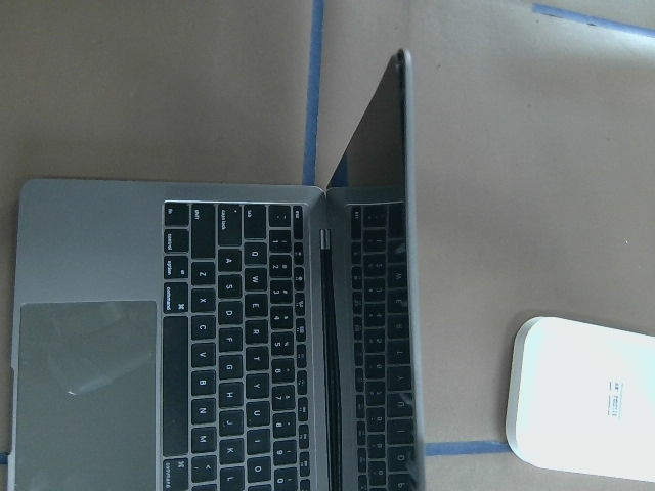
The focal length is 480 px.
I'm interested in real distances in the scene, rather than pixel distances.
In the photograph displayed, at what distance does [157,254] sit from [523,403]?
31.1cm

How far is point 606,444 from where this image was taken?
1.326ft

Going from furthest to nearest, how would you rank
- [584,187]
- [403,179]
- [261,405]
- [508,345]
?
[584,187] > [508,345] > [261,405] > [403,179]

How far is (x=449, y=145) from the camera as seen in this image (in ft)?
1.347

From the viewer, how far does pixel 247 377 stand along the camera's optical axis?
1.129 feet

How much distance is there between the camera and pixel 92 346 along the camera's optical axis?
0.324m

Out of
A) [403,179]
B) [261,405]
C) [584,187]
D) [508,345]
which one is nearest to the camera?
[403,179]

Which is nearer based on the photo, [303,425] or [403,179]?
[403,179]

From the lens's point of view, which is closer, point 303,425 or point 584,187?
point 303,425

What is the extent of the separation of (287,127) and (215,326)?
0.165m

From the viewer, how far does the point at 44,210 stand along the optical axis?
1.074 ft

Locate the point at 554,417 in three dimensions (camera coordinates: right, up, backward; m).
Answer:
(0.188, -0.141, -0.396)

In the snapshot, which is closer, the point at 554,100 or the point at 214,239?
the point at 214,239

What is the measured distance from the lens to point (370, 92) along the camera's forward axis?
400 mm

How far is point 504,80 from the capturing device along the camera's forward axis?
0.431 meters

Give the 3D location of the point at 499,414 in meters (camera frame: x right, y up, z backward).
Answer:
(0.142, -0.137, -0.392)

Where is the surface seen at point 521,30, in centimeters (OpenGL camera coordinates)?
(18.0, 20.3, -44.2)

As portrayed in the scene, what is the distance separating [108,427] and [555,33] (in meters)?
0.505

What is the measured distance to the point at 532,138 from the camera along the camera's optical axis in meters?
0.431

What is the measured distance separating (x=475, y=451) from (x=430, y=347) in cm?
9.1

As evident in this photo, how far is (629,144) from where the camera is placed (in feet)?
1.492

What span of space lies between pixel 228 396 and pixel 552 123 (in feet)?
1.206
